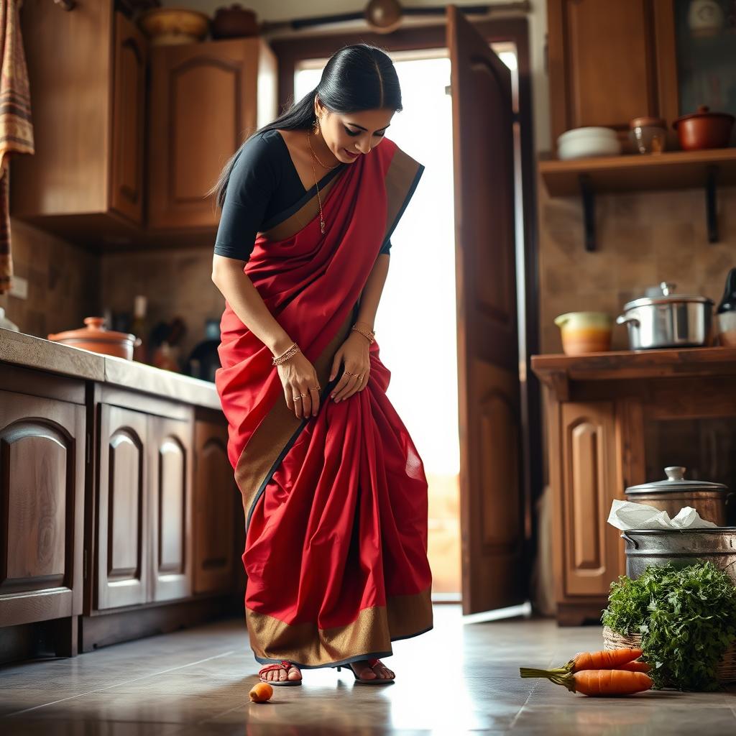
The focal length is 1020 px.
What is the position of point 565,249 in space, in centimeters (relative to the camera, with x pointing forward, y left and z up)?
(385, -75, 45)

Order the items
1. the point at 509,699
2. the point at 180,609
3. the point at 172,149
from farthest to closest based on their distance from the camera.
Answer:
the point at 172,149 → the point at 180,609 → the point at 509,699

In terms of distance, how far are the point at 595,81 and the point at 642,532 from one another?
198cm

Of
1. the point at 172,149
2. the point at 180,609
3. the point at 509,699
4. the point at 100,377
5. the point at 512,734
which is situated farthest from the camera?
the point at 172,149

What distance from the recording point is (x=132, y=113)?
3.87m

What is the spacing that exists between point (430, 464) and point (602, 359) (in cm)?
114

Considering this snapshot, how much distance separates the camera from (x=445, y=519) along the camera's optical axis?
4.09 meters

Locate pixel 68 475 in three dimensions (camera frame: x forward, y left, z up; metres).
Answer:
(2.62, 0.77, -0.28)

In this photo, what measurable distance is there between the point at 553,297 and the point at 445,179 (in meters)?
0.70

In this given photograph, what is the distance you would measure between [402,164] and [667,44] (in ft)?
5.87

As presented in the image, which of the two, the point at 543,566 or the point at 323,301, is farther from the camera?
the point at 543,566

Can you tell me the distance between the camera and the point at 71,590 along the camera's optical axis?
8.54 feet

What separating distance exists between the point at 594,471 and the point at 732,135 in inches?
53.5

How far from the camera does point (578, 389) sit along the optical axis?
3289 mm

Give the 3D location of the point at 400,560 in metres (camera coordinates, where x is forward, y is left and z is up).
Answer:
(2.06, -0.07, -0.39)

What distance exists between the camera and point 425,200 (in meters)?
4.14

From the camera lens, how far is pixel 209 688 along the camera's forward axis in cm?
204

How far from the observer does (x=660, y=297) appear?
3.16m

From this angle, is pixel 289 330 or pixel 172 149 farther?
pixel 172 149

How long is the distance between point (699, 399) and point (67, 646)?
6.70 feet

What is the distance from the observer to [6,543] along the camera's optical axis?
2326 mm

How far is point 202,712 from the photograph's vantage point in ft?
5.76

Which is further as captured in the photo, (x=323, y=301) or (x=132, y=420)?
(x=132, y=420)
